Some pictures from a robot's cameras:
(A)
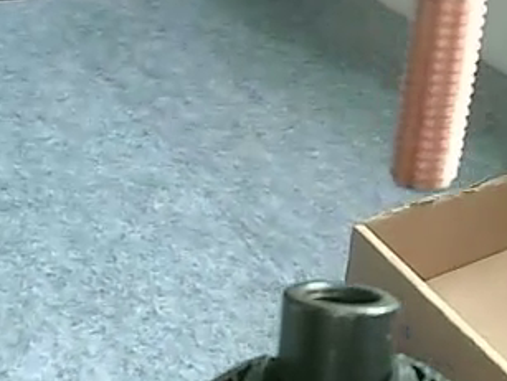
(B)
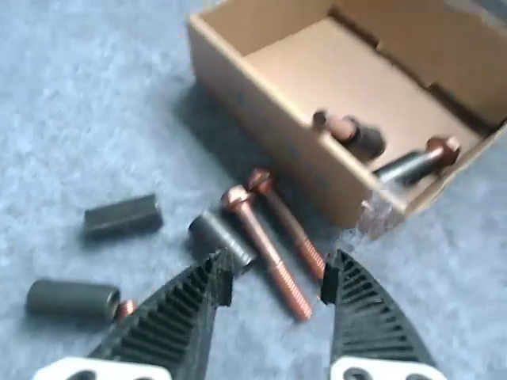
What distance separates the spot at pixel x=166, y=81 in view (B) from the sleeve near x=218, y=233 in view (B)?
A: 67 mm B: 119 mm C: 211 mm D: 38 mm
B

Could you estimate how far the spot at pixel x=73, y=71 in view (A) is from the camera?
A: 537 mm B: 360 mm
A

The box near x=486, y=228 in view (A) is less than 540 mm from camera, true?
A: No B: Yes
B

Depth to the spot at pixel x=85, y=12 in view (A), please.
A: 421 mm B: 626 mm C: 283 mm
B

